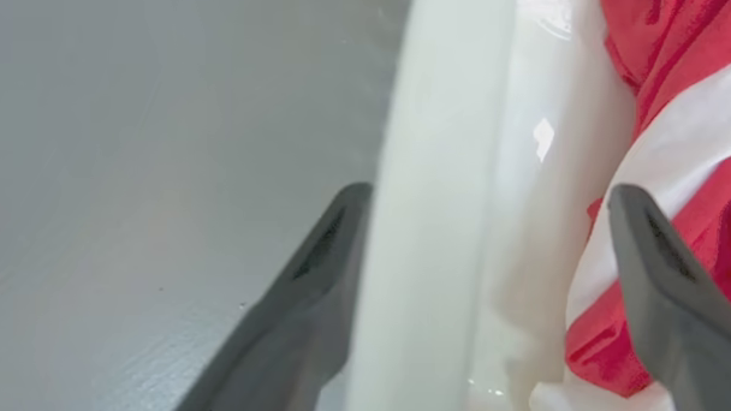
The depth of pixel (695,162) is 5.4 inches.
The depth of pixel (617,403) is 6.6 inches.
The depth of pixel (58,275) is 8.6 inches.
